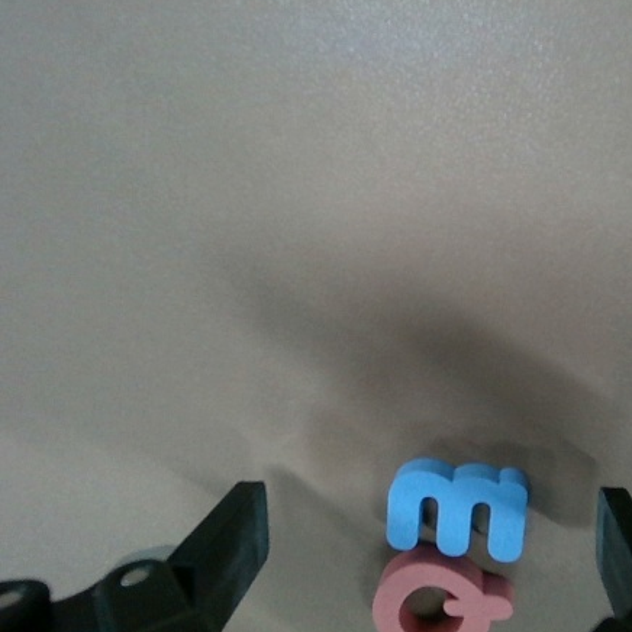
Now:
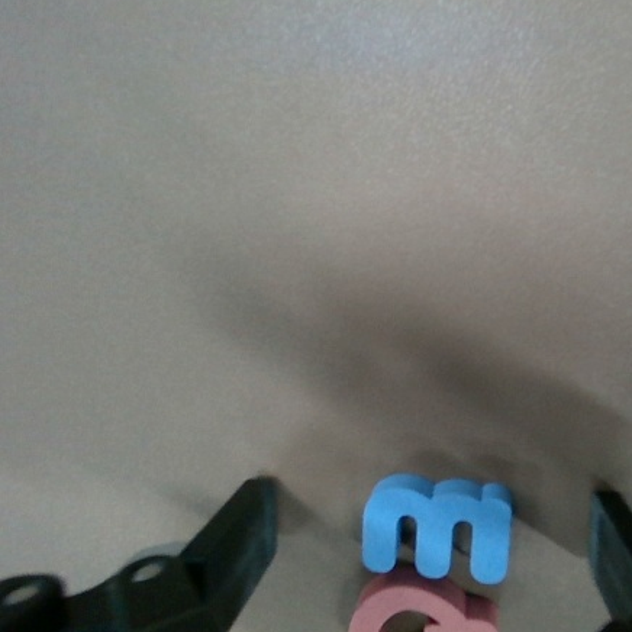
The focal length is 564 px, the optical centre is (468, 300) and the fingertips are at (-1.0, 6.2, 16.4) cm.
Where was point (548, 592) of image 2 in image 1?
[560, 571]
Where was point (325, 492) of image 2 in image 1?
[350, 474]
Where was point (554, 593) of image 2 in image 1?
[566, 572]
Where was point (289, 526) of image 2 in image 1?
[316, 507]
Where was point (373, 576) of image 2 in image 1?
[396, 553]
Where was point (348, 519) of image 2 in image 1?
[373, 500]
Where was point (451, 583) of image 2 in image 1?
[469, 561]
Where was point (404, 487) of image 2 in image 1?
[426, 470]
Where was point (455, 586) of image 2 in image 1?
[473, 564]
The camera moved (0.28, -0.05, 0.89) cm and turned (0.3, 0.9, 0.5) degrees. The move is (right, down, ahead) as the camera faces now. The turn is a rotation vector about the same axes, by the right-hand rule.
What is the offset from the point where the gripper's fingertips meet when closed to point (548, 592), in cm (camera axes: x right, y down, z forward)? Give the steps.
In image 1: (560, 571)
Lens distortion: small
With the camera's turn undone = (560, 571) rotated by (-0.3, -0.9, -0.5) degrees = (554, 573)
Shift in y = 573 − 592 = -19 px
Pixels from centre = 573 − 300 = 273 px
Depth = (focal length × move down − pixels from centre × move ahead) / shift = (564 × (-0.05) − 273 × 0.89) / (-19) = (-28.2 − 242.97) / (-19) = -271.17 / (-19) = 14.3 cm
Right of the camera = (x − centre x) × depth / focal length = (548 − 468) × 14.3 / 564 = 2.0 cm
Down from the camera = (y − centre y) × depth / focal length = (592 − 300) × 14.3 / 564 = 7.4 cm
From the fingertips = (right, down, depth) − fingertips = (2.0, 7.4, 14.3) − (-1.0, 6.2, 16.4) = (3.0, 1.2, -2.1) cm
Is that point where the fingertips would close? maybe
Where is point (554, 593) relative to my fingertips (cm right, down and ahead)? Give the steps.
In image 1: (566, 572)
Lens distortion: small
With the camera's turn undone = (566, 572) rotated by (-0.3, -0.9, -0.5) degrees = (560, 574)
Shift in y = 574 − 593 = -19 px
Pixels from centre = 574 − 300 = 274 px
Depth = (focal length × move down − pixels from centre × move ahead) / shift = (564 × (-0.05) − 274 × 0.89) / (-19) = (-28.2 − 243.86) / (-19) = -272.06 / (-19) = 14.3 cm
Right of the camera = (x − centre x) × depth / focal length = (554 − 468) × 14.3 / 564 = 2.2 cm
Down from the camera = (y − centre y) × depth / focal length = (593 − 300) × 14.3 / 564 = 7.4 cm
From the fingertips = (right, down, depth) − fingertips = (2.2, 7.4, 14.3) − (-1.0, 6.2, 16.4) = (3.2, 1.2, -2.1) cm
Is that point where the fingertips would close? maybe
